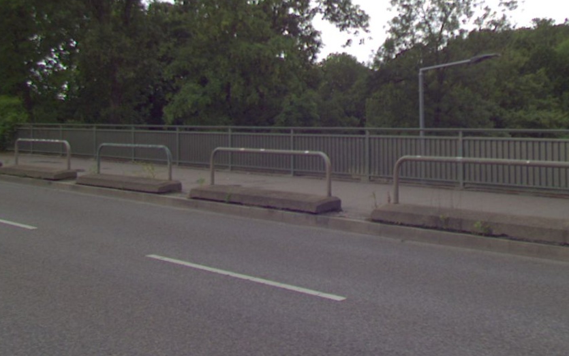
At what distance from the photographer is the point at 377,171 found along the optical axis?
15.6 m

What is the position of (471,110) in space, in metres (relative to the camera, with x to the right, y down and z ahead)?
(10.21, -3.52, 36.30)

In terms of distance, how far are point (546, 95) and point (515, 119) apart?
1045 centimetres

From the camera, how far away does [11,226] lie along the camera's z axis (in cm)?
1130

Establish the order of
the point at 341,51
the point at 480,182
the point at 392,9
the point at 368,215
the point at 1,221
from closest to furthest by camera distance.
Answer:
the point at 368,215
the point at 1,221
the point at 480,182
the point at 341,51
the point at 392,9

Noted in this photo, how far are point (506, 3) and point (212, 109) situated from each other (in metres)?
19.0

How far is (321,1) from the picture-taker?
34.0 m

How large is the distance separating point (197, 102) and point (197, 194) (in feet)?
43.0

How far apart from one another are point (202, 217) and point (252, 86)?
17597 mm

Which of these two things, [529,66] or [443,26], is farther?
[529,66]

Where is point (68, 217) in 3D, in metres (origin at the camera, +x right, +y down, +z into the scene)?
(-3.73, 0.64, 12.27)

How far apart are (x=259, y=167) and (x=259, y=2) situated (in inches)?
792

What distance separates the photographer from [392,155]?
1517 centimetres

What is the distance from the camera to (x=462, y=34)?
36313 millimetres

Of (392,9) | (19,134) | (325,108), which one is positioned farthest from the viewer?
(392,9)

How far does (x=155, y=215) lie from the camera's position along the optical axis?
1275cm

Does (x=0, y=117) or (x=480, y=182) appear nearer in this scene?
(x=480, y=182)

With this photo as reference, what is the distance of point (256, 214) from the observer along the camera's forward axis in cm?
1160

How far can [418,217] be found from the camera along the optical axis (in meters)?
9.26

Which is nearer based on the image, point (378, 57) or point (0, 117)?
point (0, 117)

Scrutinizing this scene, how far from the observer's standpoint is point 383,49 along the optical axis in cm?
3883

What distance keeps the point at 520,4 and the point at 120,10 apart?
2263 centimetres

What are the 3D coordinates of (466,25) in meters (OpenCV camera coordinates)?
(10.19, -8.21, 36.70)
